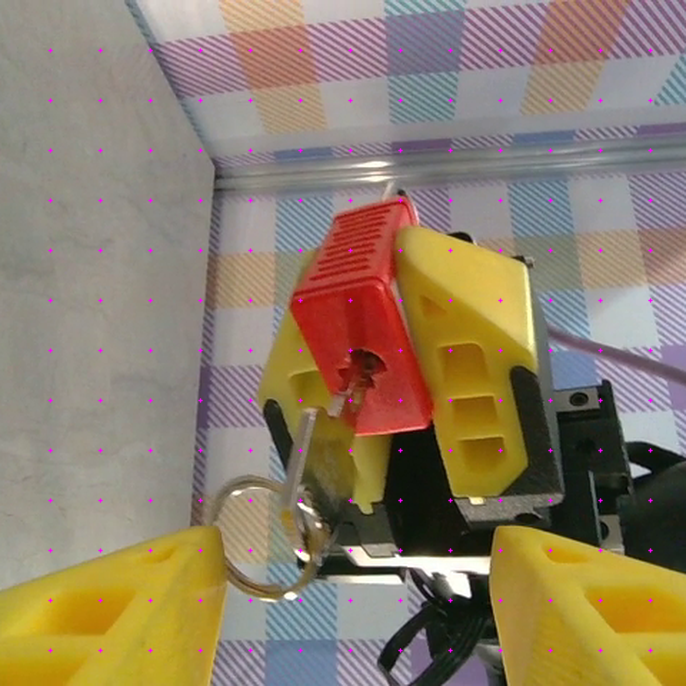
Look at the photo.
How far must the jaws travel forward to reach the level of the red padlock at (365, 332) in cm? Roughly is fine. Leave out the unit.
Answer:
4
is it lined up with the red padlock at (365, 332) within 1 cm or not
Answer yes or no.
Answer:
No
